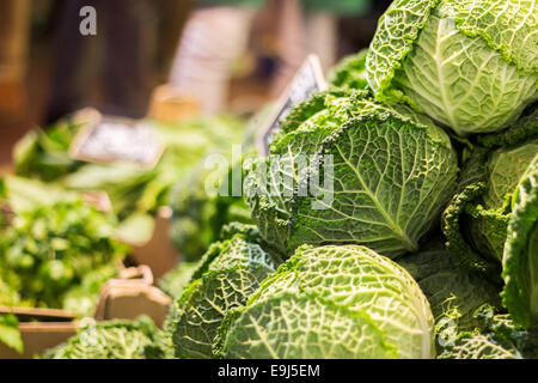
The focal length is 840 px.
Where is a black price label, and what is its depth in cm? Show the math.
Pixel: (292, 98)
Edges: (257, 147), (319, 61)
Apparent size = √((319 − 257)² + (147 − 61)²) = 106 px
Real size ≈ 12.9 cm
Distance = focal length × real size / apparent size = 840 × 12.9 / 106 = 102.2 cm
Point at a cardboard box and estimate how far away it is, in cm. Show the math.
Pixel: (172, 105)
Edges: (151, 102), (199, 109)
Apparent size = √((199 − 151)² + (109 − 102)²) = 49 px
Real size ≈ 12.2 cm
Distance = focal length × real size / apparent size = 840 × 12.2 / 49 = 209.1 cm
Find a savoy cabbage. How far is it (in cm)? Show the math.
Pixel: (331, 310)
Edges: (224, 322), (427, 303)
Apparent size = √((427 − 224)² + (322 − 303)²) = 204 px
Real size ≈ 18.1 cm
Distance = focal length × real size / apparent size = 840 × 18.1 / 204 = 74.5 cm
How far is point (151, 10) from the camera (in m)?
2.040
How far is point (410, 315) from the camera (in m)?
0.746
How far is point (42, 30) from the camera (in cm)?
284.5
